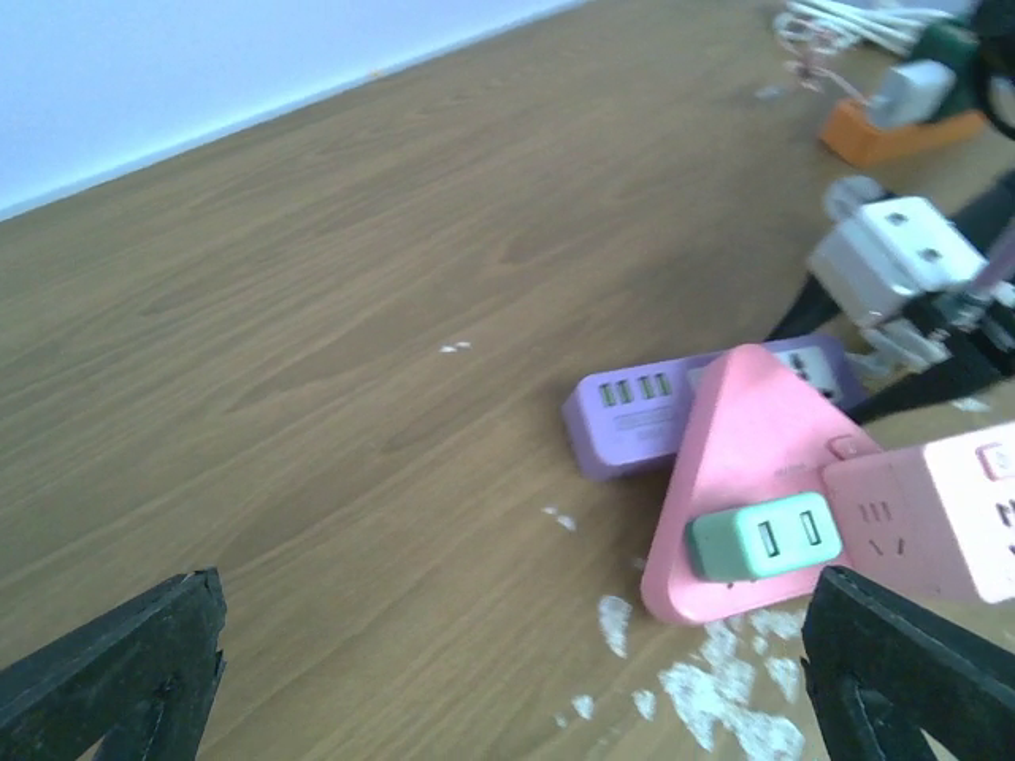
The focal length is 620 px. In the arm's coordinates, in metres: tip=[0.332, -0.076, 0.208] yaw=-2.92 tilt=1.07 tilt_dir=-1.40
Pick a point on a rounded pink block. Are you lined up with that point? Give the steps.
Rounded pink block: pixel (746, 460)
Where the gripper would land if lowered straight down: (472, 748)
Error right in the picture ≈ 0.116 m
Error up in the picture ≈ 0.105 m
Picture right, in the arm's axes = (cos(yaw), sin(yaw)) = (cos(-2.92), sin(-2.92)) = (-0.976, -0.220)
Picture up, in the arm's axes = (-sin(yaw), cos(yaw)) = (0.220, -0.976)
Move = error right · picture right + error up · picture up = 0.116 · (-0.976, -0.220) + 0.105 · (0.220, -0.976) = (-0.090, -0.128) m
Goal = tip + move = (0.332, -0.076) + (-0.090, -0.128) = (0.242, -0.204) m
Distance to move = √((-0.090)² + (-0.128)²) = 0.156 m
Lined up (within 0.02 m)? 0.156 ≥ 0.02, so no
